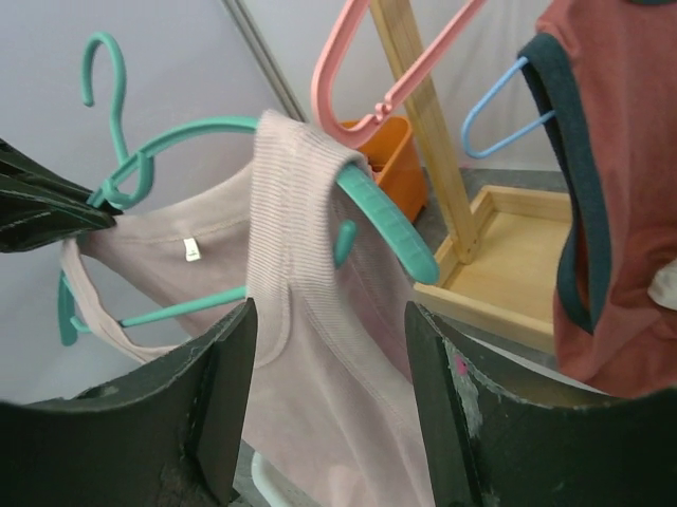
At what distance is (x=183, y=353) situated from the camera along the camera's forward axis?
98mm

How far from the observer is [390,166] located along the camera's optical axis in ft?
2.15

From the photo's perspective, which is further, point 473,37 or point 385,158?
point 385,158

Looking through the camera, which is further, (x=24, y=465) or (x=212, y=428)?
(x=212, y=428)

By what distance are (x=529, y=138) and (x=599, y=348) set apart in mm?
456

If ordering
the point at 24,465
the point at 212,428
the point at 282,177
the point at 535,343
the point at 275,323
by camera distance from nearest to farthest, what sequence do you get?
the point at 24,465 → the point at 212,428 → the point at 282,177 → the point at 275,323 → the point at 535,343

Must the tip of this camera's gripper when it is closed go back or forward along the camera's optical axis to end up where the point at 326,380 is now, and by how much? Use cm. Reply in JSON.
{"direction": "forward", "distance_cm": 4.9}

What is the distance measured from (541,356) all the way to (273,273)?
465 millimetres

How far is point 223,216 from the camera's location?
235 mm

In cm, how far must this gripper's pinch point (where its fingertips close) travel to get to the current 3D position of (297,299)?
2.9

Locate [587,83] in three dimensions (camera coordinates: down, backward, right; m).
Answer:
(-0.108, -0.259, 0.159)

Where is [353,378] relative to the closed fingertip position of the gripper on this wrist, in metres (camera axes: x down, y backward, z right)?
(0.038, -0.046, 0.010)

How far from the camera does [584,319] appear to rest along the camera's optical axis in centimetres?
37.4

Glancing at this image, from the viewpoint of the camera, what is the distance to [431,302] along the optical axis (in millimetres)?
617

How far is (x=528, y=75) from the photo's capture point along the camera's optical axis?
245mm

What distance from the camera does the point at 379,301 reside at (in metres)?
0.20

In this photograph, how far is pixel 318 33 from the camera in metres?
0.82

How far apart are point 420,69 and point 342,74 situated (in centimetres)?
55.0

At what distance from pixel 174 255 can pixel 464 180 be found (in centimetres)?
66.7

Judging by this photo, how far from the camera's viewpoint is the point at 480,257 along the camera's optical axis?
66.2cm

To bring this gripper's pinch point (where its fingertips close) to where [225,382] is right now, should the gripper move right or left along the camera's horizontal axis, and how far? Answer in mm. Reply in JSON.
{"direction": "left", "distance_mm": 26}

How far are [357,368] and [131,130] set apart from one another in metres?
0.77

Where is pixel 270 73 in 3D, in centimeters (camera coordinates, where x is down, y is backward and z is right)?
(-41.9, -95.2, -15.4)

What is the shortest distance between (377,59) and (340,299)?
739 mm

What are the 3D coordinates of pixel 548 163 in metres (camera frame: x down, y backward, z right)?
(-0.163, -0.734, 0.379)

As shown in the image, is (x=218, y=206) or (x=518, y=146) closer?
(x=218, y=206)

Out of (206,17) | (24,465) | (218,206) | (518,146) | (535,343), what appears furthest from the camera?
(206,17)
